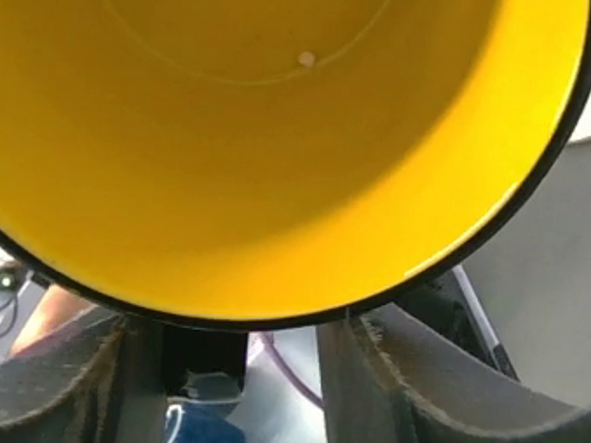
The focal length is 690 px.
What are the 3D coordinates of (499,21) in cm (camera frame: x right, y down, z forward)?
(3.2, -3.1, 10.6)

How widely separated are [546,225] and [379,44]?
50.3 centimetres

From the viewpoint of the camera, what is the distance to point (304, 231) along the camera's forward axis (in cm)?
11.6

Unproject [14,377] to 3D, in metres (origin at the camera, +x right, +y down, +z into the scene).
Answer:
(-0.033, 0.018, 0.079)

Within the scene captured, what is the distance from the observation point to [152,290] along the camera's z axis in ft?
0.343

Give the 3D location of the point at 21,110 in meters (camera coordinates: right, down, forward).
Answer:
(-0.045, -0.018, 0.109)

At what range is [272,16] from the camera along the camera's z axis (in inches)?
5.58

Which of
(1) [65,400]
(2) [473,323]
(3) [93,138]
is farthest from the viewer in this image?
(2) [473,323]

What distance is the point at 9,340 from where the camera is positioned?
67.1cm

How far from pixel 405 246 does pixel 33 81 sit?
0.068m

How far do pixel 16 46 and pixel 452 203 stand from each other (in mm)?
75

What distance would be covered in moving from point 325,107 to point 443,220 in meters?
0.042

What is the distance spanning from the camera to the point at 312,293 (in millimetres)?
106

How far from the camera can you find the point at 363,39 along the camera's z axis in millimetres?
140

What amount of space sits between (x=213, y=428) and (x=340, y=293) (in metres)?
0.765

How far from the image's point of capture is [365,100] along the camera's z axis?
132mm

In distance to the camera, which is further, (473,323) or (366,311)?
(473,323)

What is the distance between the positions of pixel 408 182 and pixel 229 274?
0.110ft

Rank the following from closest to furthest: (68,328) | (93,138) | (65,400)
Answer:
(65,400), (68,328), (93,138)

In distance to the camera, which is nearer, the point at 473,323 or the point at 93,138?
the point at 93,138

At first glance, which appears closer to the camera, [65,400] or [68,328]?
[65,400]

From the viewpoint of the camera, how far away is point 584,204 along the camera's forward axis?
56.9 centimetres

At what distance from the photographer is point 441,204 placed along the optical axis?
10.7cm
